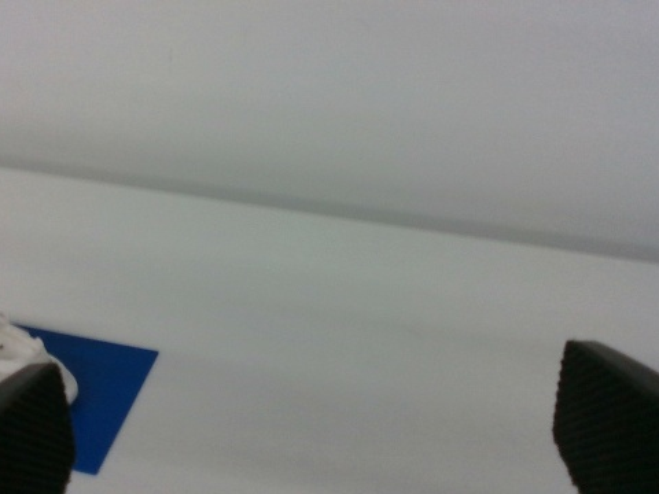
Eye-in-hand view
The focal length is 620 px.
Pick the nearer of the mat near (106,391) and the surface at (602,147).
the mat near (106,391)

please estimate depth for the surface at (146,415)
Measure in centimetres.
40.5 cm

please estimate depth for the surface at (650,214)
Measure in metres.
0.672 m

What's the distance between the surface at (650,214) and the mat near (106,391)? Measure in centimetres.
56.4 cm

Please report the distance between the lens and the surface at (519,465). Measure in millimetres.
416 mm

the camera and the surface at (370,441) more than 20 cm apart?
yes

